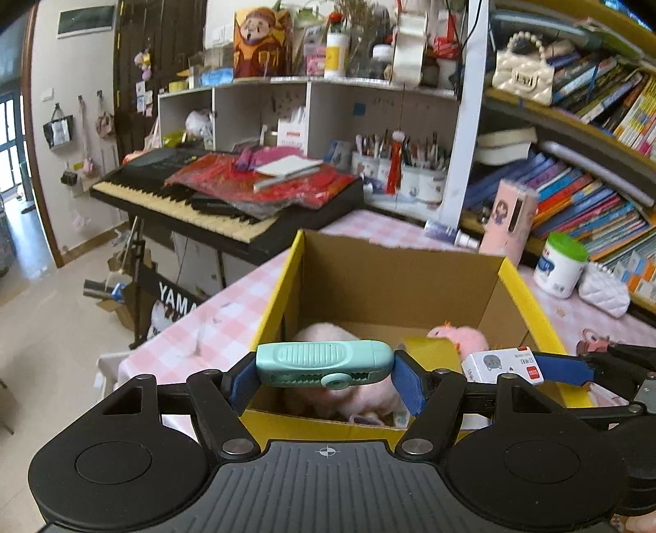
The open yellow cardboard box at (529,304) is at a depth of 24.7 centimeters.
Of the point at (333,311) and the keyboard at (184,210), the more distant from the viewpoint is the keyboard at (184,210).
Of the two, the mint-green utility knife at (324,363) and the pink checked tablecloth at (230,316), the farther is the pink checked tablecloth.
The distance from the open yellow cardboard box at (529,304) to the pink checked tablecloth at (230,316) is 34.0 centimeters.
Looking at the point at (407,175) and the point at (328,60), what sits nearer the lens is the point at (328,60).
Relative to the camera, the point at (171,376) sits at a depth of 28.3 centimeters.
